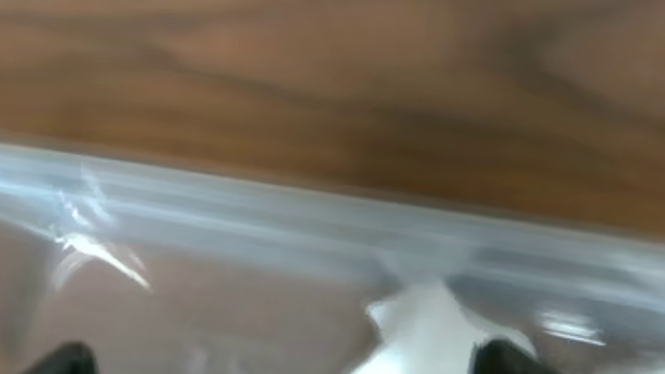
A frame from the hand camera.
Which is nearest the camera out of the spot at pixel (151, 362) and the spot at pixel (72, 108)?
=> The spot at pixel (151, 362), it seems.
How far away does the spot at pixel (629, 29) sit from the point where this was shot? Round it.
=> Close to 27 cm.
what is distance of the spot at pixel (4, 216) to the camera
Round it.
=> Roughly 29 cm from the viewpoint.
